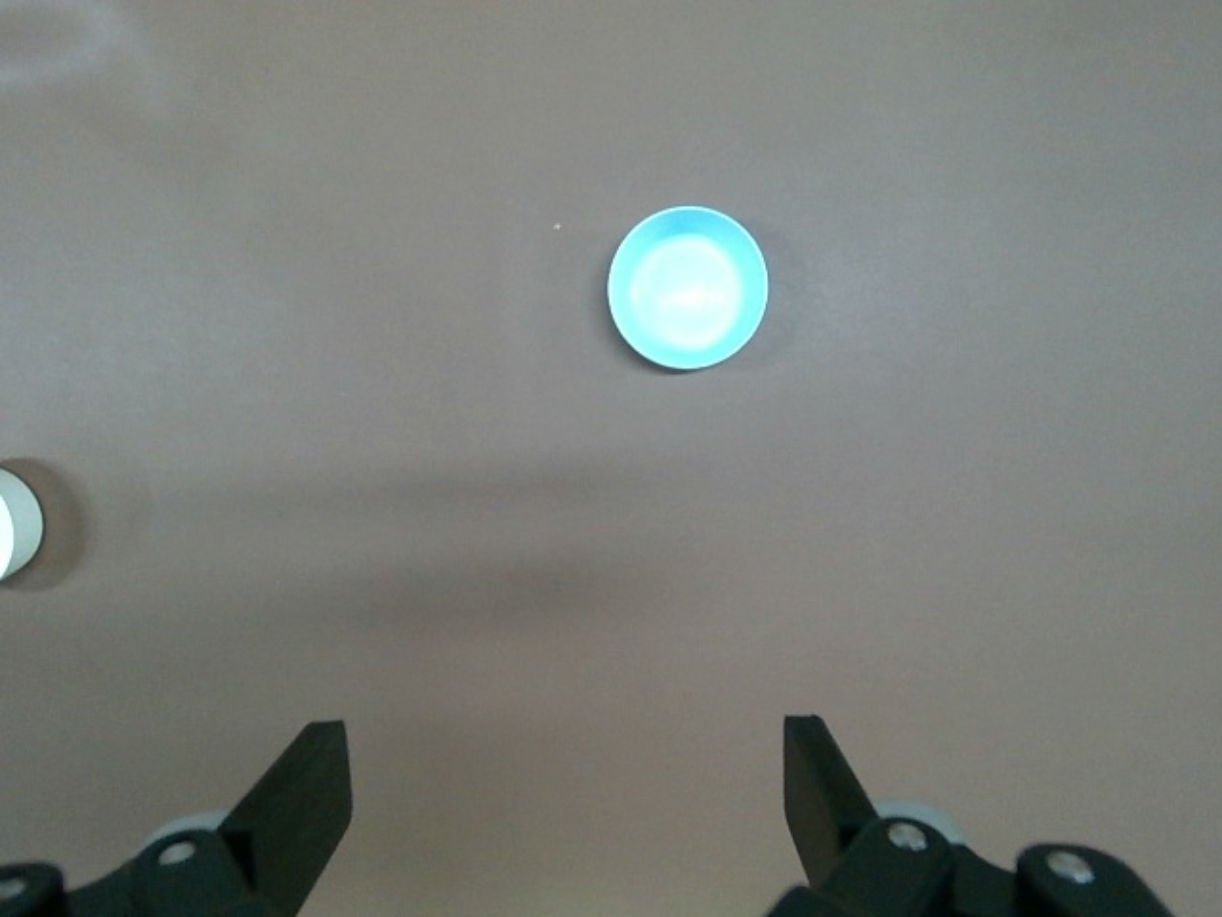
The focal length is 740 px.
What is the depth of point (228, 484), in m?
0.631
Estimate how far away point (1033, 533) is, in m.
0.602
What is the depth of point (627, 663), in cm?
63.0
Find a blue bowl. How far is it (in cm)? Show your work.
Pixel: (690, 272)
Opposite edges: (687, 207), (687, 369)
Span in the image = 369 - 207 = 162 px
True span: about 12.5 cm
Depth = focal length * true span / span in the image = 740 * 12.5 / 162 = 57.1 cm
